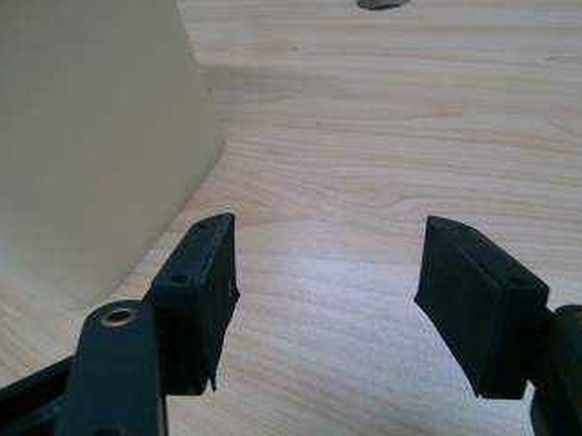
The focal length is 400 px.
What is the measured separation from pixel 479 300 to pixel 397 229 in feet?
0.36

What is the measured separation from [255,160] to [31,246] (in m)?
0.12

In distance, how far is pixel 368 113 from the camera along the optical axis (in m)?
0.24

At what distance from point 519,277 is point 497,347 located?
0.044ft

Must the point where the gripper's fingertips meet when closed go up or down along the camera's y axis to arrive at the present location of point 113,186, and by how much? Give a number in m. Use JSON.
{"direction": "up", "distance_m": 0.021}

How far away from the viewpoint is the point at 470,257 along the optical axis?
0.08 meters

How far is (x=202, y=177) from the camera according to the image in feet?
0.77

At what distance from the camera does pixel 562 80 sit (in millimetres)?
225

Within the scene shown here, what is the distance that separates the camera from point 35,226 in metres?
0.15

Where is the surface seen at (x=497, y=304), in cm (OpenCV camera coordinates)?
(3.7, 1.5, 7.0)

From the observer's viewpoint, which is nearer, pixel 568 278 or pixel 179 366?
pixel 179 366

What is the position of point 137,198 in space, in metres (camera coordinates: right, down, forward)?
(-0.075, -0.009, 0.193)

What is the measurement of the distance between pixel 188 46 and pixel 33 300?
15.4 cm

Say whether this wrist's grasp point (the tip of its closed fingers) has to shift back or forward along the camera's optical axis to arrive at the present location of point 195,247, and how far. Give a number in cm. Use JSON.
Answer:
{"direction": "back", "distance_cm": 2.8}

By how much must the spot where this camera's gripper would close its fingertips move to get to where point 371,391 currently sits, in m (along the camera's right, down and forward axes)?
(0.020, 0.057, 0.031)

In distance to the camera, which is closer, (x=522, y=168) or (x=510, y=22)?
(x=522, y=168)

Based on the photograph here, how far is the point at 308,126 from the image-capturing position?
0.25m

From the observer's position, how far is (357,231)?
18.9 cm

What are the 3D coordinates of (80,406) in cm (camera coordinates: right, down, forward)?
(-2.7, 2.4, 5.0)

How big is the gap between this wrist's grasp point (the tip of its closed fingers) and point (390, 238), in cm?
7.9

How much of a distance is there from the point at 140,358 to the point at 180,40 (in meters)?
0.18

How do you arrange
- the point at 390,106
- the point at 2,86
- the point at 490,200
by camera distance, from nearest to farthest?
the point at 2,86 < the point at 490,200 < the point at 390,106

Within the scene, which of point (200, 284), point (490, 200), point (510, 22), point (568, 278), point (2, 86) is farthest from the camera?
point (510, 22)

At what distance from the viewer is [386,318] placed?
0.16 meters

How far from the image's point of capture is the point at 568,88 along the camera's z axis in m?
0.22

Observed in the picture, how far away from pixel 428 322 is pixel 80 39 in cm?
17.2

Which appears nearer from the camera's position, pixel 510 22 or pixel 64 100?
pixel 64 100
